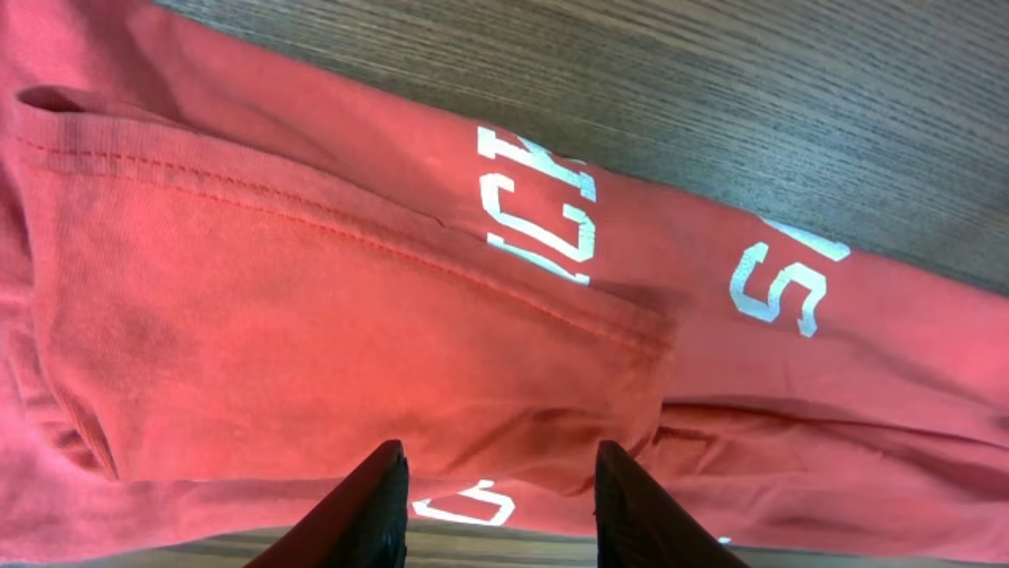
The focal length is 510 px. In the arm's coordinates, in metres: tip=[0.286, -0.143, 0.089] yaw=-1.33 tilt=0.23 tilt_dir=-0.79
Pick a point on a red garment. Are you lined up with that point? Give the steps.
Red garment: pixel (295, 250)
Spot straight below the gripper: (453, 305)
Offset right in the image ≈ -0.048 m
Offset up in the image ≈ 0.021 m
Image right, in the arm's axes = (cos(yaw), sin(yaw)) = (cos(-1.33), sin(-1.33)) = (0.238, -0.971)
Image up, in the arm's axes = (-sin(yaw), cos(yaw)) = (0.971, 0.238)
Move = offset right × image right + offset up × image up = -0.048 × (0.238, -0.971) + 0.021 × (0.971, 0.238) = (0.009, 0.052) m
Goal = tip + move = (0.286, -0.143) + (0.009, 0.052) = (0.295, -0.091) m
Length of the move = √(0.009² + 0.052²) = 0.053 m
Lined up (within 0.02 m)? 0.053 ≥ 0.02, so no
